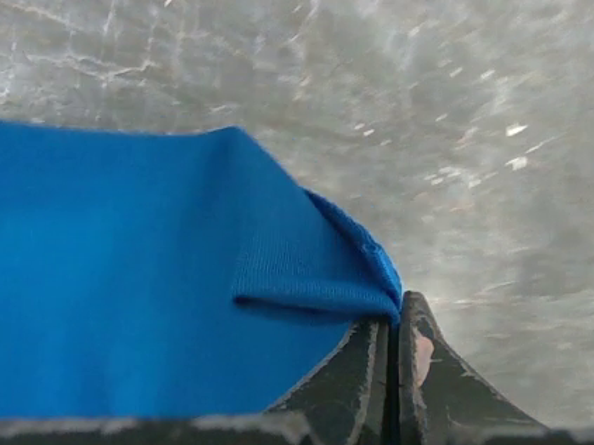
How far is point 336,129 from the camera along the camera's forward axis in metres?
0.38

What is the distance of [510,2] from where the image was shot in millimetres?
412

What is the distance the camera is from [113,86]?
1.108ft

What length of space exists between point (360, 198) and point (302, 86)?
79 millimetres

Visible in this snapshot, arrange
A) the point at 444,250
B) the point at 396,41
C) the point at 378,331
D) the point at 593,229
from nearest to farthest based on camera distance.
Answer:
the point at 378,331, the point at 396,41, the point at 444,250, the point at 593,229

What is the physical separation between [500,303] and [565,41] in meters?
0.20

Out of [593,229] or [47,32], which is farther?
[593,229]

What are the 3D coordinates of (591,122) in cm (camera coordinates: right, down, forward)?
(23.3, -8.0, 45.0)

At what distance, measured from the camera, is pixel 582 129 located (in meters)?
0.45

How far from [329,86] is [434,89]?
0.08 metres

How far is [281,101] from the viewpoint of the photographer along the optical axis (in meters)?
0.37

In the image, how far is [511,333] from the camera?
44.9cm

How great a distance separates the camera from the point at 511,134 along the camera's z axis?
42.6 cm

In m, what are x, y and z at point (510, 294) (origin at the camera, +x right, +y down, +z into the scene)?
(0.162, 0.055, 0.443)

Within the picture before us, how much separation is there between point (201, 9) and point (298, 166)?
10.2cm

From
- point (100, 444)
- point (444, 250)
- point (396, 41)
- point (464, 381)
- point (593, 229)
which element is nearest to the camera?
point (100, 444)

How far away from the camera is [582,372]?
1.574 feet

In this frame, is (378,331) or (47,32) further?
(47,32)

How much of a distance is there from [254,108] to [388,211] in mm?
109

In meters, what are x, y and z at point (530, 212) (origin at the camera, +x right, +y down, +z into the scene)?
(0.177, -0.008, 0.440)

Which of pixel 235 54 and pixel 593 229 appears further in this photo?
pixel 593 229

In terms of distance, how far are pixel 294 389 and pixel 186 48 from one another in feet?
0.95

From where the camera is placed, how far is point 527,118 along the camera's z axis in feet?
1.41
